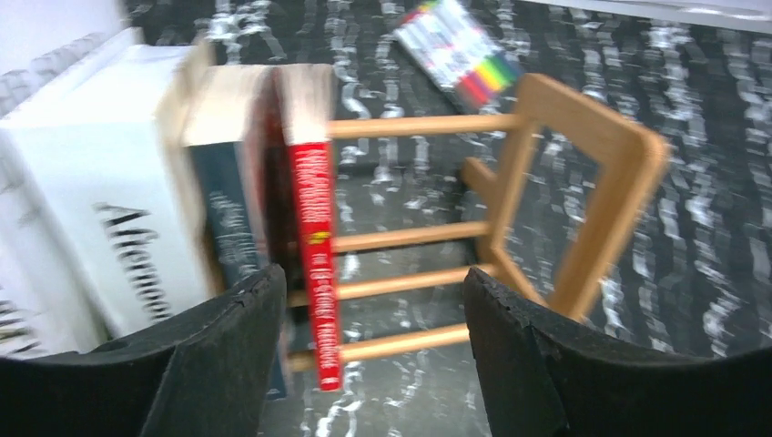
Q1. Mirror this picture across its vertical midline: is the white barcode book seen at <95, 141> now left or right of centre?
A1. right

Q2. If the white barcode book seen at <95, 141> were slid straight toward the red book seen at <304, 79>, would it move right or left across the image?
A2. right

